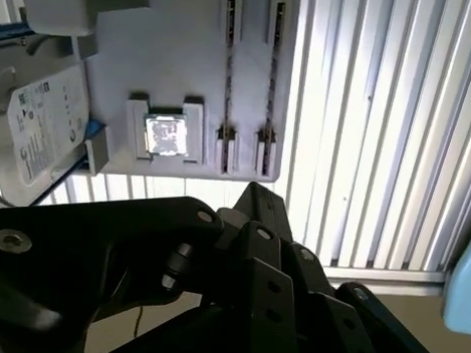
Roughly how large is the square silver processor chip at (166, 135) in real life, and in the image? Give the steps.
Real span ≈ 3.5 cm
Edges: (166, 115), (166, 155)
Span in pixels = 155 − 115 = 40 px
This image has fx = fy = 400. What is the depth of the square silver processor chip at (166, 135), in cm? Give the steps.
Depth = focal length × real span ÷ span in pixels = 400 × 3.5 ÷ 40 = 35.0 cm
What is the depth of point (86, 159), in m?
0.343
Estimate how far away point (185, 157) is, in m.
0.360
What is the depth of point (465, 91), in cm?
34.1
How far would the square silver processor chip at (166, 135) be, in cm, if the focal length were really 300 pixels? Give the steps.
Depth = focal length × real span ÷ span in pixels = 300 × 3.5 ÷ 40 = 26.2 cm
